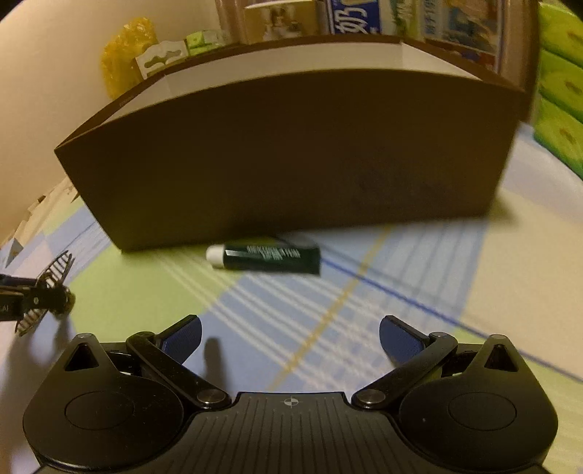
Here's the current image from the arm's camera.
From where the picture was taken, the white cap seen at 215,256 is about 19cm away.
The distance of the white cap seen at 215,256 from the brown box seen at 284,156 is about 9cm.
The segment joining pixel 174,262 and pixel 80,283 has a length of 11cm.
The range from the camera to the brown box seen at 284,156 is 16cm.
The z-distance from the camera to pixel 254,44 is 28cm.
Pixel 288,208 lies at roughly 19cm from the camera.
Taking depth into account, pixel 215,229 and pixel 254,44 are 27cm apart.
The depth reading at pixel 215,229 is 21cm.
